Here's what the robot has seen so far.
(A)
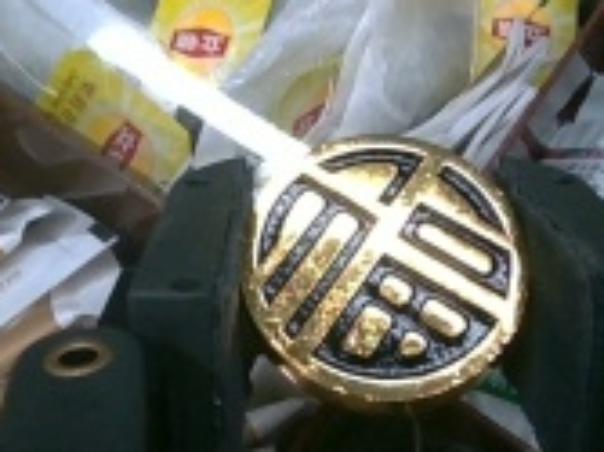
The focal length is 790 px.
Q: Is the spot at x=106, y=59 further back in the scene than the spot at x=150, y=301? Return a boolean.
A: True
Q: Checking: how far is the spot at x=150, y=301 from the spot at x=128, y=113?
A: Roughly 9.1 cm in a straight line.
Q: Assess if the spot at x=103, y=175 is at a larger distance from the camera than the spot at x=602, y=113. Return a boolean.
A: False
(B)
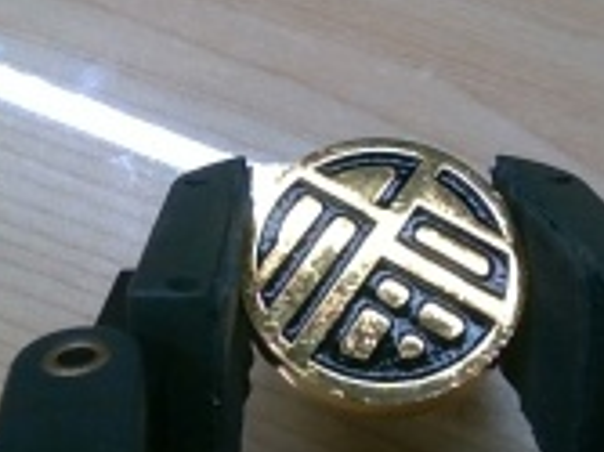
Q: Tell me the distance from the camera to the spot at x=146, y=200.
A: Close to 13.2 cm.
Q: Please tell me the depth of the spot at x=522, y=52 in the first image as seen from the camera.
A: Somewhere near 14.2 cm.
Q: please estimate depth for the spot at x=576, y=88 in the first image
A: Roughly 19.3 cm from the viewpoint.
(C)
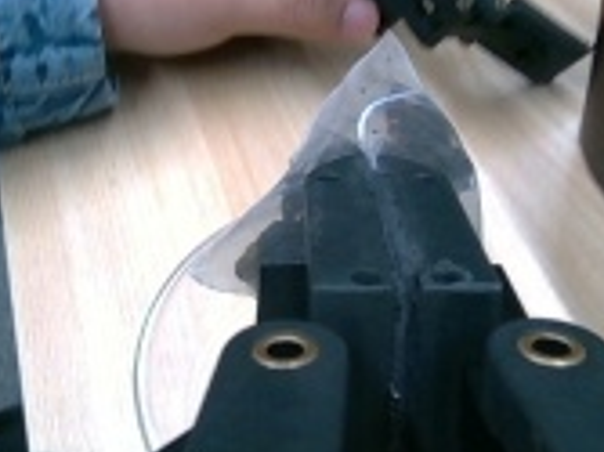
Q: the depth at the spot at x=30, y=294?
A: The depth is 27.2 cm.
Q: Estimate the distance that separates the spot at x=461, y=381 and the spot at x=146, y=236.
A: About 21.2 cm apart.
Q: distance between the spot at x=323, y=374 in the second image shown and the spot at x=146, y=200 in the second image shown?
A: They're about 6.2 cm apart.
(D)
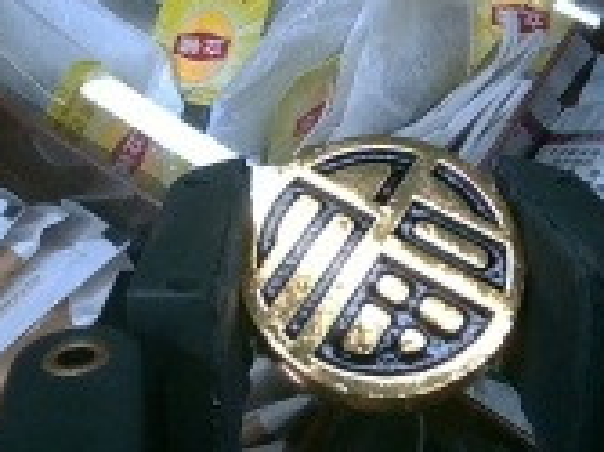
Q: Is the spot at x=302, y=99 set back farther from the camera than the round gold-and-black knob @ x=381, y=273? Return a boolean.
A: True
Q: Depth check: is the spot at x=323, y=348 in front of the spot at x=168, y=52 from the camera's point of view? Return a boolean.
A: True
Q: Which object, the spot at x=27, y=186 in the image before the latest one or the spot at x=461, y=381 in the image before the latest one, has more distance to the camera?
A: The spot at x=27, y=186 in the image before the latest one is the farther one.
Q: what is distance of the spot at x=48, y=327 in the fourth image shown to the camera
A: Close to 14.0 cm.
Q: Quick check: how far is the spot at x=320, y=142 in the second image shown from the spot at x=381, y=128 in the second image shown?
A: Looks like 1.1 cm.
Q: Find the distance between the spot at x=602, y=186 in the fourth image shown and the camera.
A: Depth: 15.7 cm.
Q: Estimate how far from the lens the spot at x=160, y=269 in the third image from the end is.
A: I'd estimate 7.4 cm.
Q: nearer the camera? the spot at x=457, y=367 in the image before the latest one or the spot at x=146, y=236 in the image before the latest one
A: Closer: the spot at x=457, y=367 in the image before the latest one
